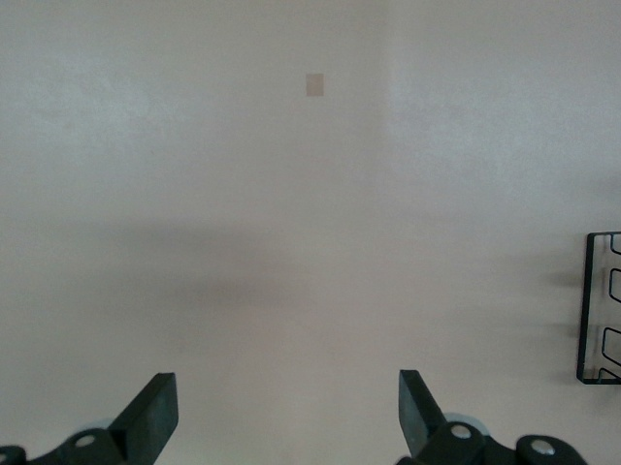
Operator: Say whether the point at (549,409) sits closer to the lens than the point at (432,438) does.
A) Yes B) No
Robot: B)
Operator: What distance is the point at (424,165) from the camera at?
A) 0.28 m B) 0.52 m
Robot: B)
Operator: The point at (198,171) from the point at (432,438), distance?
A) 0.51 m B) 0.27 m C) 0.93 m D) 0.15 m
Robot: A)
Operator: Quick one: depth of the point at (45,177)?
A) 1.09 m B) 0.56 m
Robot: B)
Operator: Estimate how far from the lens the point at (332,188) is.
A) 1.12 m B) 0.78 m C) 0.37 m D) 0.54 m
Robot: D)
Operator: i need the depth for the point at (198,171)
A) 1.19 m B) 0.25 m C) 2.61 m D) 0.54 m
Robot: D)
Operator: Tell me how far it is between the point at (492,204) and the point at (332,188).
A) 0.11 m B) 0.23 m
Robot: B)
